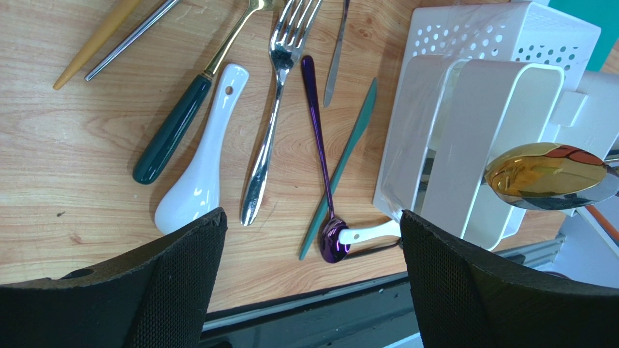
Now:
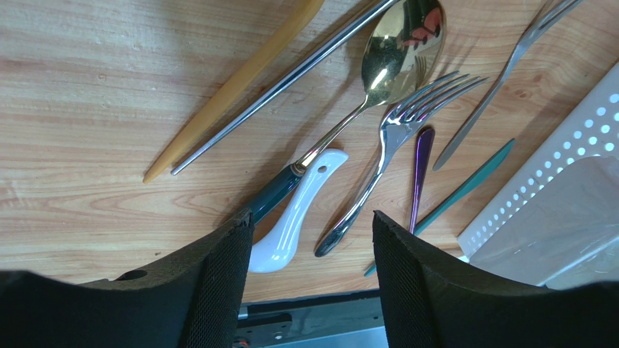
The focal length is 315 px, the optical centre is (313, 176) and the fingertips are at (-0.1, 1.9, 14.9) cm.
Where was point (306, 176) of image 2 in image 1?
[215, 96]
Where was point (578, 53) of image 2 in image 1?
[386, 3]
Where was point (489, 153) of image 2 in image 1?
[362, 92]
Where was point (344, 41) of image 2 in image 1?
out of view
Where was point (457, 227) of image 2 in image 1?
[368, 188]
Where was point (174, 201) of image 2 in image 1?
[86, 126]
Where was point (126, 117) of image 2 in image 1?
[43, 7]
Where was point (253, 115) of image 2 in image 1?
[161, 22]
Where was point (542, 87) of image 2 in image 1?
[375, 29]
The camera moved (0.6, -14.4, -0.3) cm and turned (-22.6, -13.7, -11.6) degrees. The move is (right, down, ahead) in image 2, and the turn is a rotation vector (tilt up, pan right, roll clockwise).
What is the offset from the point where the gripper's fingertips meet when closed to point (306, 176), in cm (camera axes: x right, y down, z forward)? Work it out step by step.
In image 1: (215, 96)
Lens distortion: small
Corrected for the turn = (215, 96) rotated by (22.6, 13.7, 11.6) degrees = (317, -67)
Parallax in y = -67 − 176 = -243 px
Pixels from centre = -67 − 176 = -243 px
Depth = (focal length × move down − pixels from centre × move ahead) / parallax = (315 × (-14.4) − (-243) × (-0.3)) / (-243) = (-4536 − 72.9) / (-243) = -4608.9 / (-243) = 19.0 cm
Right of the camera = (x − centre x) × depth / focal length = (306 − 313) × 19.0 / 315 = -0.4 cm
Down from the camera = (y − centre y) × depth / focal length = (176 − 176) × 19.0 / 315 = 0.0 cm
From the fingertips = (right, down, depth) − fingertips = (-0.4, 0.0, 19.0) − (-0.1, 1.9, 14.9) = (-0.3, -1.9, 4.1) cm
Between the fingers? no
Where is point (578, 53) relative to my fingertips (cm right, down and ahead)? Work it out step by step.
In image 1: (386, 3)
Lens distortion: small
Corrected for the turn = (386, 3) rotated by (22.6, 13.7, 11.6) degrees = (597, -221)
Parallax in y = -221 − 53 = -274 px
Pixels from centre = -221 − 176 = -397 px
Depth = (focal length × move down − pixels from centre × move ahead) / parallax = (315 × (-14.4) − (-397) × (-0.3)) / (-274) = (-4536 − 119.1) / (-274) = -4655.1 / (-274) = 17.0 cm
Right of the camera ≈ 14.5 cm
Down from the camera ≈ -6.8 cm
From the fingertips = (right, down, depth) − fingertips = (14.5, -6.8, 17.0) − (-0.1, 1.9, 14.9) = (14.6, -8.7, 2.1) cm
Between the fingers? no
